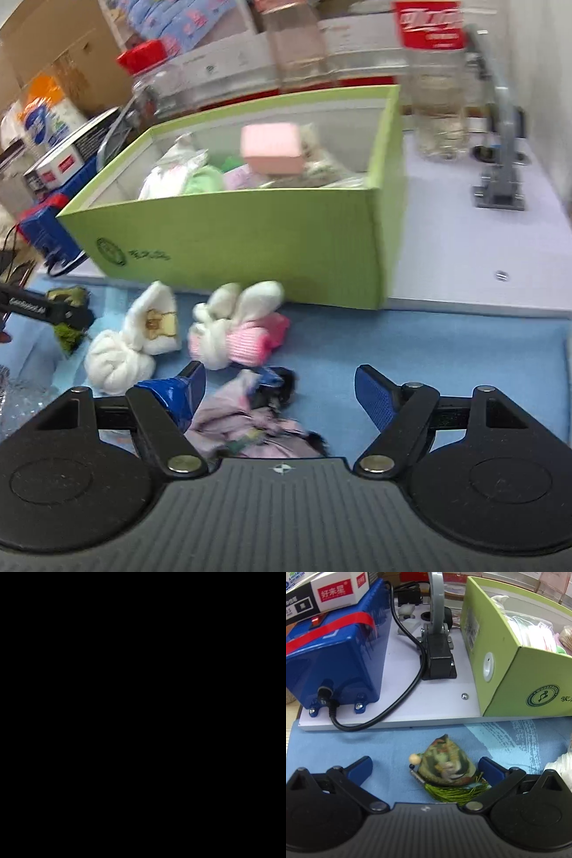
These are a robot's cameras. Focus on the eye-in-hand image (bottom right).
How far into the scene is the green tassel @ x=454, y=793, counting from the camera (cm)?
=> 12.6
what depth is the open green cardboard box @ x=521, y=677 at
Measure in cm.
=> 10.3
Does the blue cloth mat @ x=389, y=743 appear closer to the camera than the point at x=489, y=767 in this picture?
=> no
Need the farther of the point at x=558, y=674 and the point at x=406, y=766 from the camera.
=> point at x=406, y=766
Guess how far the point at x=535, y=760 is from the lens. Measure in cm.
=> 15.1
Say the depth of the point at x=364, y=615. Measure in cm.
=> 11.2
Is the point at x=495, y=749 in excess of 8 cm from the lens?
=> yes
